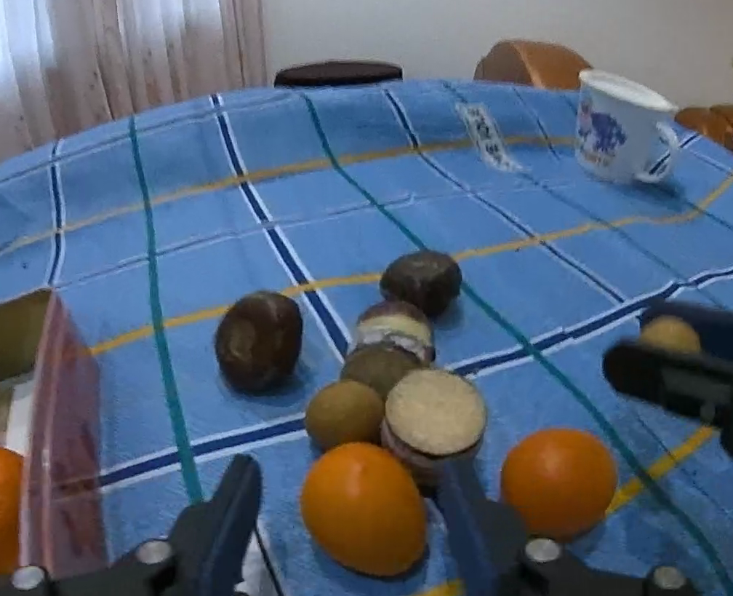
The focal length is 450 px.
Tell me if the orange at (363, 519) is farther away than the surface at (15, 127). no
Distance of the surface at (69, 528) from the lens? (in centimetres) Use a full sentence. The surface at (69, 528) sits 9.5 cm from the camera.
The surface at (459, 41) and the surface at (339, 479): which one is nearer to the camera? Use a full sentence. The surface at (459, 41) and the surface at (339, 479) differ in depth, and the closer of them is the surface at (339, 479).
depth of the surface at (630, 493)
(in centimetres) Use a full sentence. The distance between the lens and the surface at (630, 493) is 13.4 cm.
closest to cam between the surface at (393, 227) and the surface at (286, 485)? Use a full sentence. In the comparison between the surface at (393, 227) and the surface at (286, 485), the closer to the camera is the surface at (286, 485).
Estimate the distance that separates the orange at (363, 519) and the surface at (339, 479). (in centimetres) Use a full sentence. The real-world distance between the orange at (363, 519) and the surface at (339, 479) is approximately 1.3 cm.
